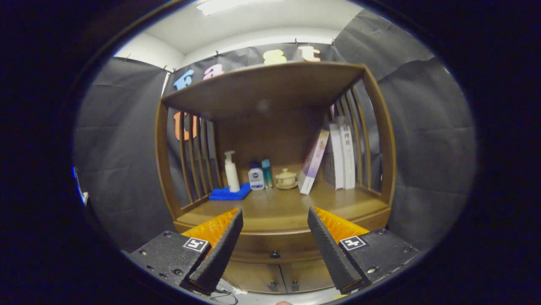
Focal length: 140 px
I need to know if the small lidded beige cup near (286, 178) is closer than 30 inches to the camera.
yes
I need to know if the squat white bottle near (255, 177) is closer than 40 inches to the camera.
yes
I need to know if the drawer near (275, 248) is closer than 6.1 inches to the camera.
no
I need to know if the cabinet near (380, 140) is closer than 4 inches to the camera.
no
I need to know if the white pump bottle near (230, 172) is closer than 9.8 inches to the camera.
no
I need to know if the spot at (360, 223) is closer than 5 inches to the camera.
no
